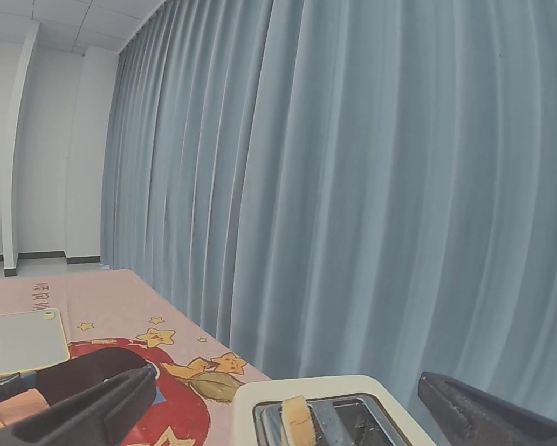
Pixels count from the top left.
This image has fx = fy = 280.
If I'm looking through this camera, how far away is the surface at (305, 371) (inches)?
38.8 in

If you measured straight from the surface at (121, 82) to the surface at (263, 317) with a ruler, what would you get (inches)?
133.8 in

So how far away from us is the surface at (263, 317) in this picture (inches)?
45.6 in

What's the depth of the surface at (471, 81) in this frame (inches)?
23.9 in

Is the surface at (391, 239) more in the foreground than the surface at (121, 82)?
yes

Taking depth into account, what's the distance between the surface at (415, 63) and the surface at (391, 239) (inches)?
21.2 in

